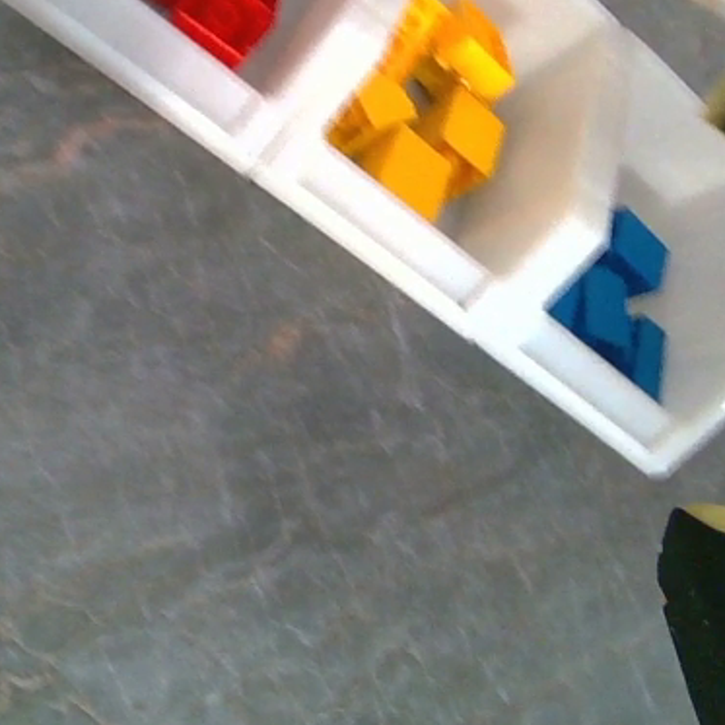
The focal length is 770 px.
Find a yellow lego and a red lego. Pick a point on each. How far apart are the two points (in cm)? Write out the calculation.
Yellow lego: pixel (401, 158), depth ≈ 33.3 cm
Red lego: pixel (218, 12), depth ≈ 29.6 cm
Difference in the image plane ≈ 9.3 cm
Depth difference = 33.3 − 29.6 = 3.7 cm
Straight-line distance = √(difference in the image plane² + depth difference²) = √(9.3² + 3.7²) = 10.0 cm
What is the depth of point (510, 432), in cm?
35.8
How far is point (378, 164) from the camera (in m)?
0.33
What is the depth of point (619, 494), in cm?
38.1
